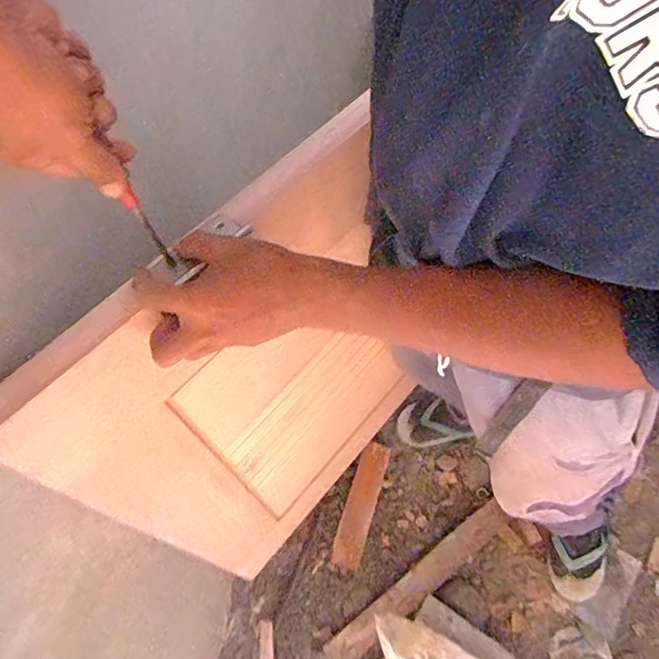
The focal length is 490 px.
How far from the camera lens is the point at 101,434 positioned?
434 mm

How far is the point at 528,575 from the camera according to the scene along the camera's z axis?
1075 mm

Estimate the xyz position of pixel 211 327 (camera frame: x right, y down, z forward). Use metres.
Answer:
(-0.089, -0.002, 0.366)

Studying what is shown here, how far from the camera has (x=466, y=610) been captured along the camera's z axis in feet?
3.355

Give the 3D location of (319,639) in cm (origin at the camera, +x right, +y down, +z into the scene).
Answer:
(-2.3, 63.3, 102.9)

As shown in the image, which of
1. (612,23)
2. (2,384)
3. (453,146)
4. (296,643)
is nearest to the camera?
(612,23)

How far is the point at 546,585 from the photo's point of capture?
1.057m

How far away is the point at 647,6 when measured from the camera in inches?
6.34

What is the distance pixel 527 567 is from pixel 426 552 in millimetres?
216

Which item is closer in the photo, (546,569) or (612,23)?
(612,23)

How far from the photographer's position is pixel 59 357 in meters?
0.369

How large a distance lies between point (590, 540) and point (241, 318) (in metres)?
1.001

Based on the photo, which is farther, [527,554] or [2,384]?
[527,554]

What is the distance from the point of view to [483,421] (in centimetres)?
57.4

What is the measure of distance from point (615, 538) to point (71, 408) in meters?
1.164

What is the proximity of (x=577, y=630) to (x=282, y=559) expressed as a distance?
23.99 inches

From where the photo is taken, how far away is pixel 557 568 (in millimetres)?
1061

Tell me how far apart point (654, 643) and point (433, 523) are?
0.447m

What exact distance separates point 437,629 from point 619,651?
35.7 cm

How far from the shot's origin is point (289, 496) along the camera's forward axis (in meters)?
0.966

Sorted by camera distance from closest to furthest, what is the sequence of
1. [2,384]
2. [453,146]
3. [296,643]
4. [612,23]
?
[612,23]
[2,384]
[453,146]
[296,643]

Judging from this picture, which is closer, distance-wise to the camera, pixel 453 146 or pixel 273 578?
pixel 453 146

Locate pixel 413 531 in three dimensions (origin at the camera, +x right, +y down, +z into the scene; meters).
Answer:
(0.184, 0.448, 1.112)
